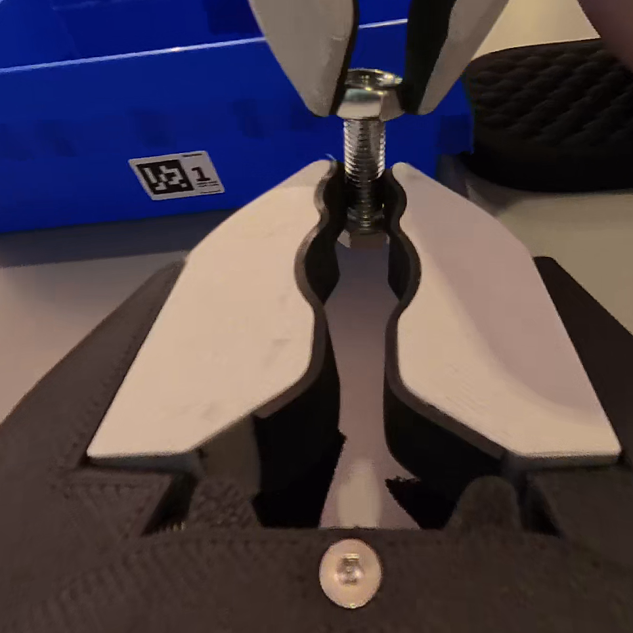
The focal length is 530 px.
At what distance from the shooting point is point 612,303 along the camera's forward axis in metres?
0.217

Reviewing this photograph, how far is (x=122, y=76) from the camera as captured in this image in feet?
0.695

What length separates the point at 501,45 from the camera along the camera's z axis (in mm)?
339

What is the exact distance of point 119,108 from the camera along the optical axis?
0.749 feet

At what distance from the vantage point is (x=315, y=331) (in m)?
0.083

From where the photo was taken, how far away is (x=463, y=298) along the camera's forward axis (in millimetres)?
86
